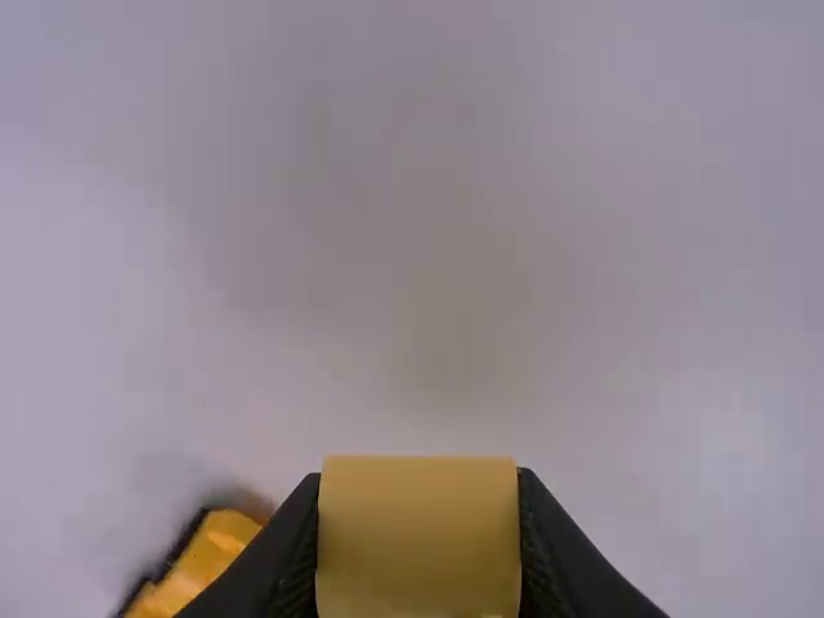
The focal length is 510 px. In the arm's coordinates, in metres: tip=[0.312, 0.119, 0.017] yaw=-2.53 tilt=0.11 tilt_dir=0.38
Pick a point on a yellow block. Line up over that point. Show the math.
Yellow block: pixel (420, 533)
Where the gripper would land: (417, 500)
Offset right in the picture ≈ 0.002 m
Offset up in the picture ≈ 0.008 m, ignoring height (the point only appears below the landing spot because of the viewpoint)
Picture right, in the arm's axes = (cos(yaw), sin(yaw)) = (cos(-2.53), sin(-2.53)) = (-0.819, -0.574)
Picture up, in the arm's axes = (-sin(yaw), cos(yaw)) = (0.574, -0.819)
Move = offset right × picture right + offset up × picture up = 0.002 × (-0.819, -0.574) + 0.008 × (0.574, -0.819) = (0.003, -0.008) m
Target = tip + move = (0.312, 0.119) + (0.003, -0.008) = (0.315, 0.111) m
Distance to move = √(0.003² + (-0.008)²) = 0.009 m
Lined up before the move (within 0.02 m)? 0.009 < 0.02, so yes
